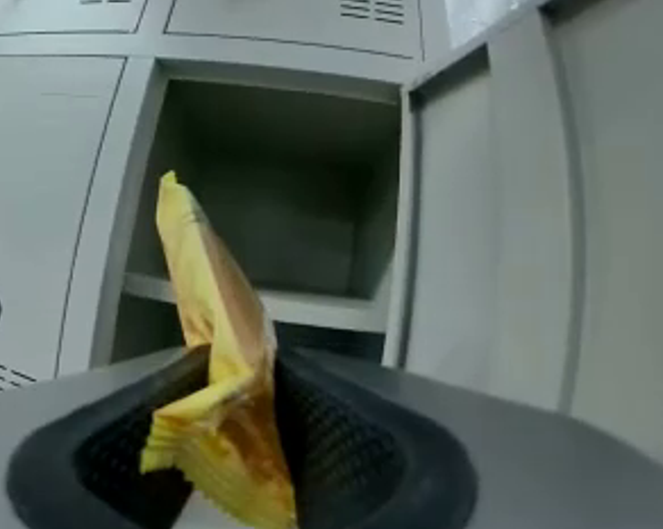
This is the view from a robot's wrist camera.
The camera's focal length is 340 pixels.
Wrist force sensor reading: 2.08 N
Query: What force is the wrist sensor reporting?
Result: 2.08 N
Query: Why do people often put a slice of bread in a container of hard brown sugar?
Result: The sugar takes up moisture from the bread and softens again.
Query: Guess how far point (489, 380) is from the lens.
Result: It's about 20.6 cm away.
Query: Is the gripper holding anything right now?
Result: Yes, it is holding a crumpled yellow packet between its fingers.
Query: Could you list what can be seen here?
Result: A crinkled yellow wrapper, dark gripper fingers, and grey lockers, one with its door open.
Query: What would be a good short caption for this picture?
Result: Gripper at an open locker
